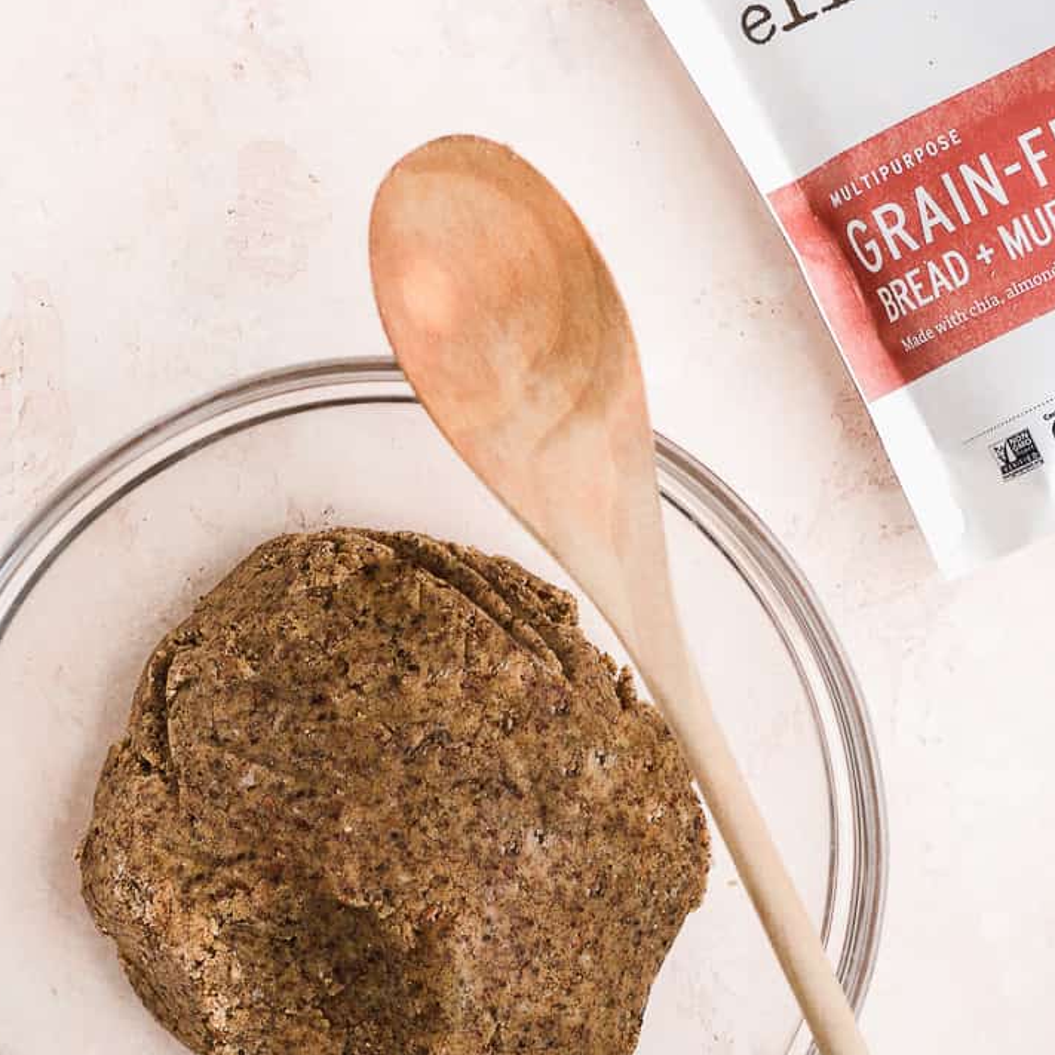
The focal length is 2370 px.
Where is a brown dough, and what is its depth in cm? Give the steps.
Location: (395, 837)
Endpoints: (165, 640), (629, 1045)
Size in the image = sqrt((629 - 165)^2 + (1045 - 640)^2) = 616 px
True size ≈ 13.2 cm
Depth = focal length * true size / size in the image = 2370 * 13.2 / 616 = 50.8 cm
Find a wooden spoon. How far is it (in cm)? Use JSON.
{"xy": [603, 520], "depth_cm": 51.2}
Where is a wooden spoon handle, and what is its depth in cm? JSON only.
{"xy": [810, 978], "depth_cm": 50.5}
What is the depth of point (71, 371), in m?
0.567
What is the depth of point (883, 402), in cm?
57.5
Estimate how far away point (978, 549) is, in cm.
58.1
